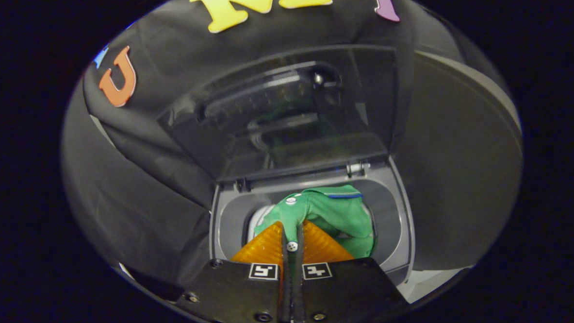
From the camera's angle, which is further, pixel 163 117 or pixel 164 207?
pixel 164 207

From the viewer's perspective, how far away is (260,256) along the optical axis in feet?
0.261

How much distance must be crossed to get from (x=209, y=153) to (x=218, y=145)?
33 millimetres

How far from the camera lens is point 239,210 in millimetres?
359

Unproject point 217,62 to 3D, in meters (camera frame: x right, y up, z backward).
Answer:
(-0.216, 0.346, -0.360)

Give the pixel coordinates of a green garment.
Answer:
(333, 212)

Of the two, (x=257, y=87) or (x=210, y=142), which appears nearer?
(x=257, y=87)

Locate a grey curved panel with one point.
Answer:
(464, 166)

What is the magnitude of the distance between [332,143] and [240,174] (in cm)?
19.2

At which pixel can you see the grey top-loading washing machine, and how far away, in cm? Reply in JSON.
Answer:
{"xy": [396, 224], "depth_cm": 21.1}

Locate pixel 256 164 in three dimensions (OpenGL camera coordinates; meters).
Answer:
(-0.055, -0.007, -0.286)

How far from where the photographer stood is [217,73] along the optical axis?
398 mm

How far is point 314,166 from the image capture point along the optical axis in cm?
28.2

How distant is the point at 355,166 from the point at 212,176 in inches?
11.58

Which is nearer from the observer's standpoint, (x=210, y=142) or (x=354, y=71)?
(x=354, y=71)

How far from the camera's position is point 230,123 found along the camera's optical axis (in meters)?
0.208

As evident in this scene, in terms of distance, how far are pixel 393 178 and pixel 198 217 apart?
4.377ft

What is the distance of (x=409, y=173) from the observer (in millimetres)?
225

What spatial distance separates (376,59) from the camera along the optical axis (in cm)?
12.7

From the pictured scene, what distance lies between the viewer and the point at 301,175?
0.304 metres
